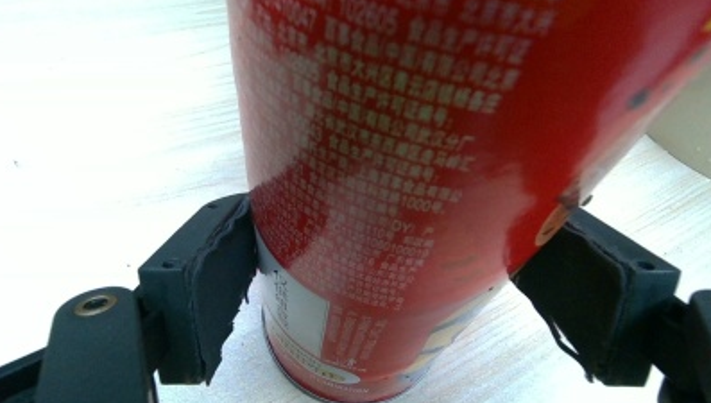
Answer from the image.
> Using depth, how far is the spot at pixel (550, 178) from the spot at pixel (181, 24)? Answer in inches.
about 11.9 inches
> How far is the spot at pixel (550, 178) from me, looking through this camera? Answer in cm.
about 4.2 centimeters
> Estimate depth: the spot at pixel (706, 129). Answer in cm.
about 23.7 centimeters
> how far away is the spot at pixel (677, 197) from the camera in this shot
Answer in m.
about 0.225 meters
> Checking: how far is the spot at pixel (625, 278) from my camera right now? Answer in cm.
about 6.7 centimeters
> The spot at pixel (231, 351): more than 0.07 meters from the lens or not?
yes
